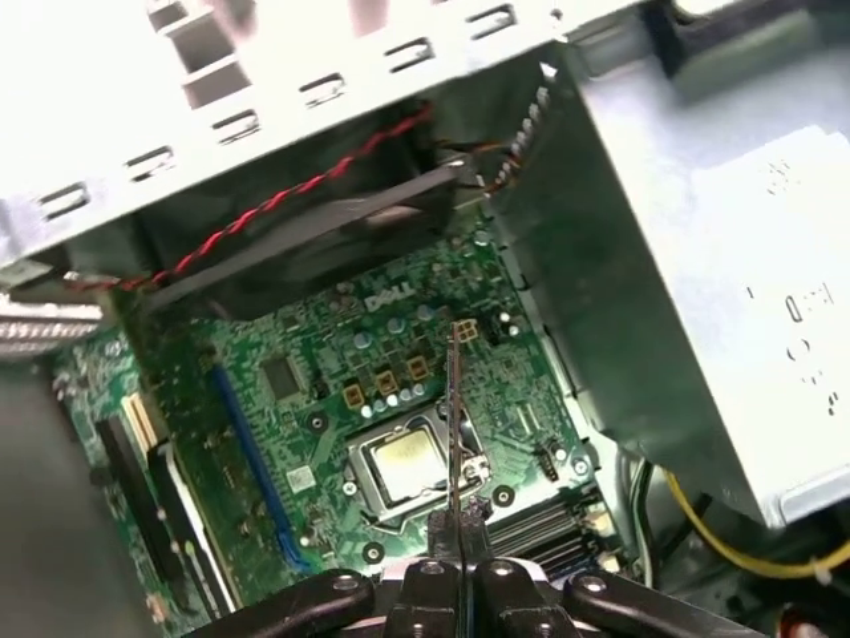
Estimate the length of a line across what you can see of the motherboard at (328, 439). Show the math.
Actual size ≈ 24.6 cm
Edge pixels: (108, 496), (556, 382)
Apparent size = √((556 − 108)² + (496 − 382)²) = 462 px
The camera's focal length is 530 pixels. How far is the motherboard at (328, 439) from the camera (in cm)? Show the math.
Distance from the camera = focal length × actual size / apparent size = 530 × 24.6 / 462 = 28.2 cm
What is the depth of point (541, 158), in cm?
18.9
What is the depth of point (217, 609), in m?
0.21
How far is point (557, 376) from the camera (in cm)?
28.6
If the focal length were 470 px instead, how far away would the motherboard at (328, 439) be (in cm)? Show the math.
Distance from the camera = focal length × actual size / apparent size = 470 × 24.6 / 462 = 25.0 cm
